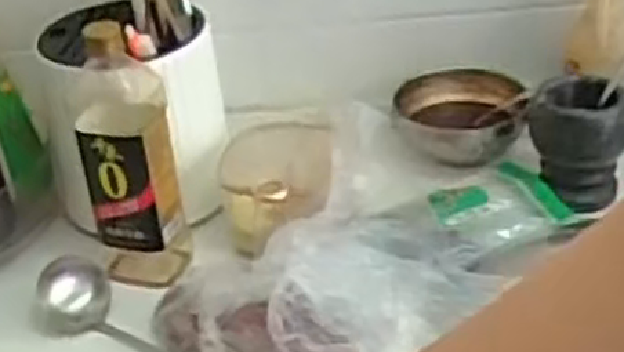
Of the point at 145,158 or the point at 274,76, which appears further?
the point at 274,76

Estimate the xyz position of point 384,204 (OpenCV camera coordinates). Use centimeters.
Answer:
(7.1, 2.8, 103.8)

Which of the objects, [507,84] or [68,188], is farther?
[507,84]

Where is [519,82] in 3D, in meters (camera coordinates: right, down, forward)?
(0.243, -0.110, 1.239)

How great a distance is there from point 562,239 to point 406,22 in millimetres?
298

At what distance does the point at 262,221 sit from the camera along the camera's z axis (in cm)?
104.6

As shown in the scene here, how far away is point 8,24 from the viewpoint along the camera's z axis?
1.241 metres

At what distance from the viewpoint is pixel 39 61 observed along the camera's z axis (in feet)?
3.436

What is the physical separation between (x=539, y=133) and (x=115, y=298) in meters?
0.449

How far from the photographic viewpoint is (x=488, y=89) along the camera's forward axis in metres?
1.209

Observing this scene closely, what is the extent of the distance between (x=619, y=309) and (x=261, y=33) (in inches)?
37.05

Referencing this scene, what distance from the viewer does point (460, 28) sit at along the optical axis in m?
1.170

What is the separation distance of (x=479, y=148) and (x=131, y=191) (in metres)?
0.380

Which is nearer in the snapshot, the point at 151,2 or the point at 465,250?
the point at 465,250

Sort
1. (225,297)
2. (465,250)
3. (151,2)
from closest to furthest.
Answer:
(225,297), (465,250), (151,2)

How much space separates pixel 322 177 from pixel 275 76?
8.25 inches

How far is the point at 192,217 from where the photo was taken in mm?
1098

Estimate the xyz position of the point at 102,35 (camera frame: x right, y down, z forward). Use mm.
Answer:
(-185, -124, 927)

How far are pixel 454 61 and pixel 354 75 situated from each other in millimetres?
116

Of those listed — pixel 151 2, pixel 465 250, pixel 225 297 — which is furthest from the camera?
pixel 151 2

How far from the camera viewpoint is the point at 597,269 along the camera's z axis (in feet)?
0.861

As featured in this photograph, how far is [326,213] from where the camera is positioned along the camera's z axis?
3.270 feet

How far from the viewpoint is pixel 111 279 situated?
1.049 meters
